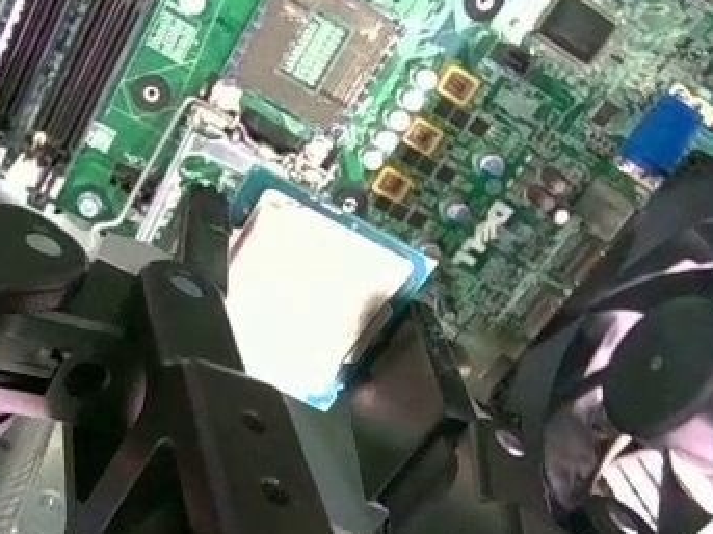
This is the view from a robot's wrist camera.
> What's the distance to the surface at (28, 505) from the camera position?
161 mm
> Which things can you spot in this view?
I can see a green motherboard, a processor held in a black gripper, an empty CPU socket, dark memory slots, a blue connector and a black fan.
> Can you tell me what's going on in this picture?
A black gripper is holding a computer processor over a green motherboard near its open socket, with a black fan off to the side.
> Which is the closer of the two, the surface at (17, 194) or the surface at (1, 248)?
The surface at (1, 248)
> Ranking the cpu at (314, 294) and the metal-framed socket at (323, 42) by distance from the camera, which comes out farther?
The metal-framed socket
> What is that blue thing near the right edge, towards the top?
It looks like a blue connector mounted on the circuit board.
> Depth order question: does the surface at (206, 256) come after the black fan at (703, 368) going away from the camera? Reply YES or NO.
NO
